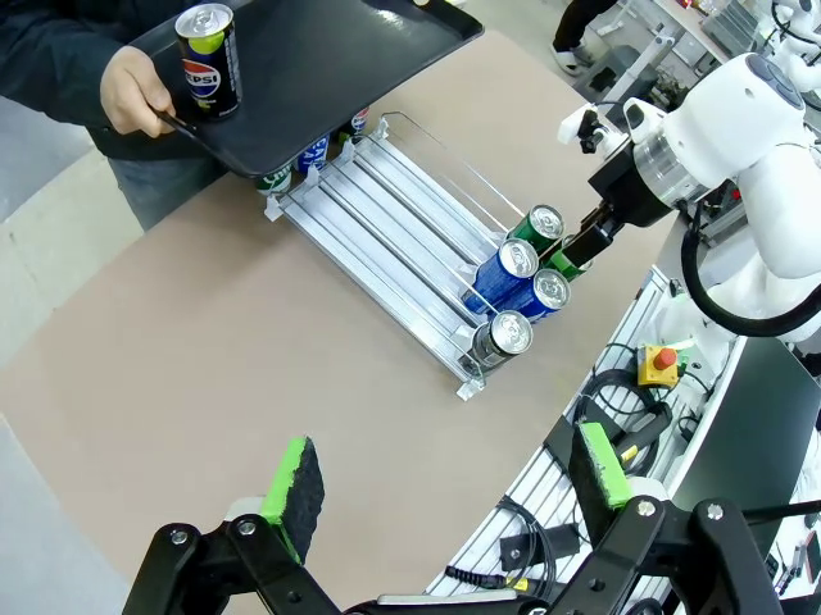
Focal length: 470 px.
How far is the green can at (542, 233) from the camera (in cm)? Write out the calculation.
Physical size ≈ 5.0 cm
Opposite edges: (524, 216), (553, 243)
Size in the image = √((553 - 524)² + (243 - 216)²) = 40 px
Depth = focal length · physical size / size in the image = 470 · 5.0 / 40 = 58.8 cm
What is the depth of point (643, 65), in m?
1.666
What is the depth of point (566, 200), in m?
0.782
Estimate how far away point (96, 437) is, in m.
0.469
